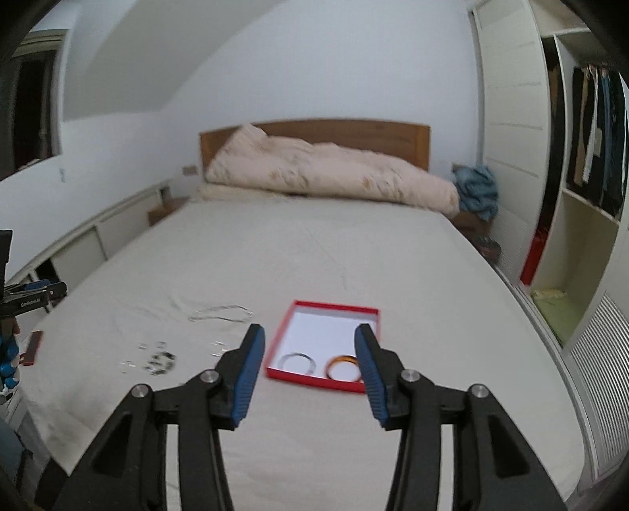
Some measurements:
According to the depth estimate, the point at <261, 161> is 1.53 m from the camera.
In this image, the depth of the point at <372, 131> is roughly 1.58 m.
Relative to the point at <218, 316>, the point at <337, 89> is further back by 0.91 m.
